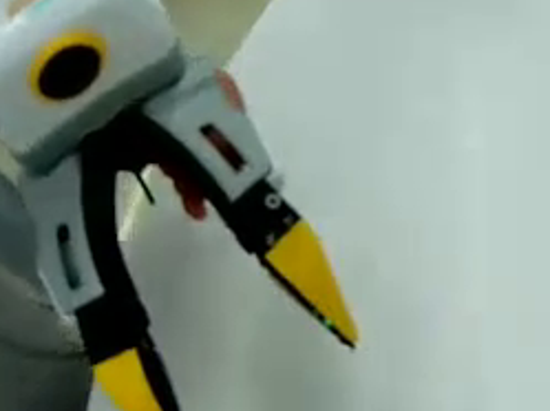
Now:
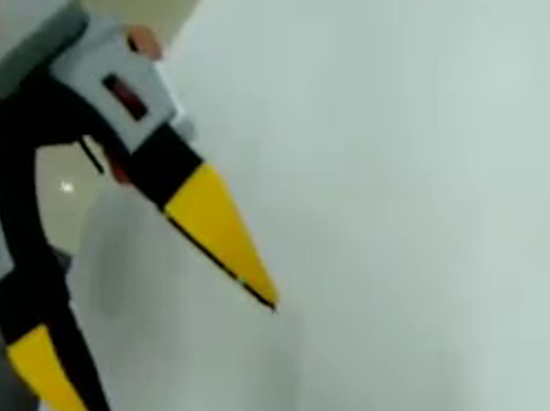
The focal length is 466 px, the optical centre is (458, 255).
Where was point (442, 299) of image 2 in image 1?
[473, 325]
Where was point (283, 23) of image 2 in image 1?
[327, 72]
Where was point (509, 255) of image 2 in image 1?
[526, 291]
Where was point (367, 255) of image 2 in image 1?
[410, 286]
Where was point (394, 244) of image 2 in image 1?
[432, 278]
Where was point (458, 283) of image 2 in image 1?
[485, 313]
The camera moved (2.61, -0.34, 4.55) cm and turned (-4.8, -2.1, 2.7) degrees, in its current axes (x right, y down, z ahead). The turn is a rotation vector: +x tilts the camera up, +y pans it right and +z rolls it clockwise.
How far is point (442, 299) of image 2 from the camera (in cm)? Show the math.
In image 1: (473, 325)
Lens distortion: small
With the camera's turn undone = (473, 325) rotated by (4.8, 2.1, -2.7) degrees = (492, 284)
Shift in x = 492 - 442 = 50 px
Pixels from centre = 492 - 458 = 34 px
Depth = (focal length · move right - pixels from centre · move ahead) / shift = (466 · 2.61 - 34 · 4.55) / 50 = (1216.26 - 154.7) / 50 = 1061.56 / 50 = 21.2 cm
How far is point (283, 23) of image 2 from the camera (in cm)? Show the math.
In image 1: (327, 72)
Lens distortion: too large to triangulate
Estimated depth ≈ 29.7 cm
